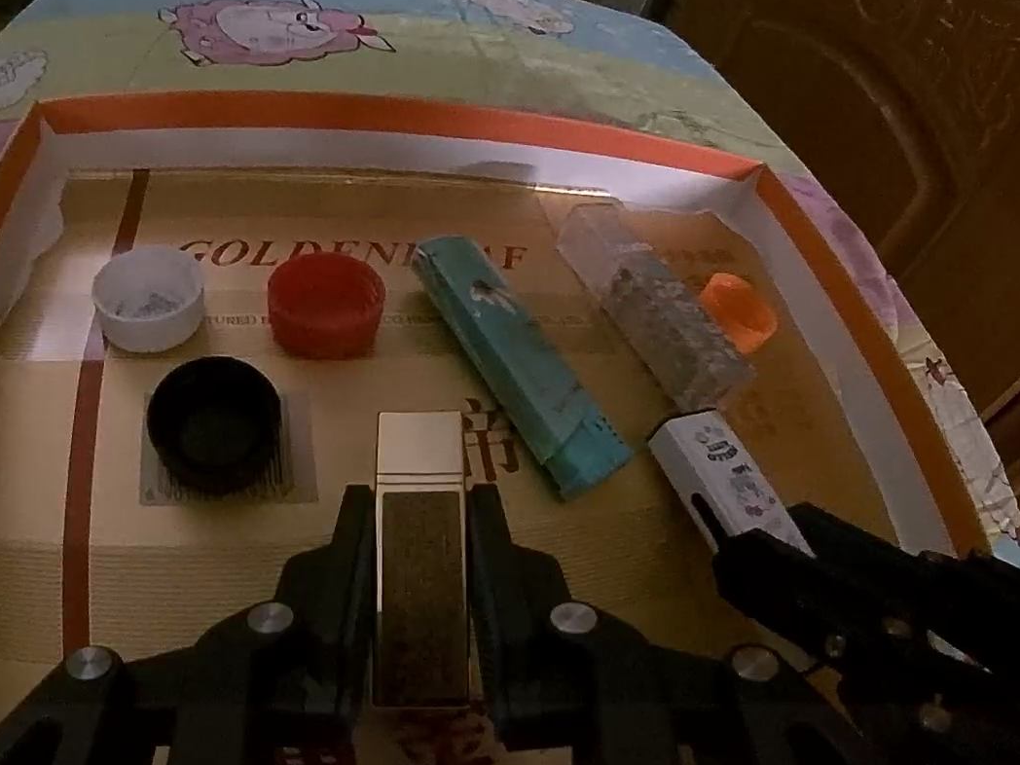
If the robot was trying to centre the red cap at (x=325, y=298), did its aim overshoot to the right? -> Yes.
With pixel x increasing to the right, is the image centre's x minus the red cap at (x=325, y=298)'s x-coordinate positive or negative? -> Positive.
